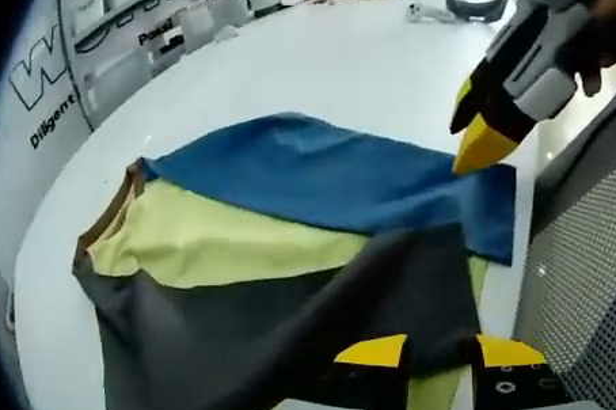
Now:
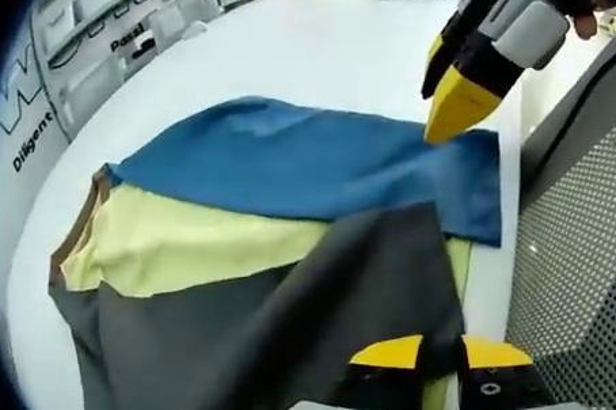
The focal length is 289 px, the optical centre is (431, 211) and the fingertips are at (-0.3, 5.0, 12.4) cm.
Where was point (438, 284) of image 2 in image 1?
[460, 295]
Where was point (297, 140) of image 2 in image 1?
[337, 159]
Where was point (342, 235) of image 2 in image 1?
[379, 248]
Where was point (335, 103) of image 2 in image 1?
[371, 127]
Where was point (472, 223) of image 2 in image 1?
[490, 244]
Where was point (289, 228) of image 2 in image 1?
[329, 238]
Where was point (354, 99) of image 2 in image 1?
[388, 123]
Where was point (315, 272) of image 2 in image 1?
[354, 277]
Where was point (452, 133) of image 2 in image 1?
[476, 167]
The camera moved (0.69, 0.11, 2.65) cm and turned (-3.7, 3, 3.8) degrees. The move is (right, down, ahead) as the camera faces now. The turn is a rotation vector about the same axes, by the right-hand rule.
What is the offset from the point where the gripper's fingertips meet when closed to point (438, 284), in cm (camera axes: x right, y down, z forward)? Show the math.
In image 1: (460, 295)
Lens distortion: too large to triangulate
Depth ≈ 13.8 cm
Right of the camera = (x - centre x) · depth / focal length = (438 - 431) · 13.8 / 289 = 0.3 cm
Down from the camera = (y - centre y) · depth / focal length = (284 - 211) · 13.8 / 289 = 3.5 cm
Offset = (right, down, depth) - fingertips = (0.3, 3.5, 13.8) - (-0.3, 5.0, 12.4) = (0.6, -1.5, 1.4) cm
Between the fingers? maybe
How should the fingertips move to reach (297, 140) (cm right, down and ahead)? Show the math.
In image 1: (337, 159)
Lens distortion: too large to triangulate
Depth ≈ 19.9 cm
Right of the camera ≈ -10.3 cm
Down from the camera ≈ -5.4 cm
Offset = (right, down, depth) - fingertips = (-10.3, -5.4, 19.9) - (-0.3, 5.0, 12.4) = (-10.0, -10.4, 7.5) cm
Between the fingers? no
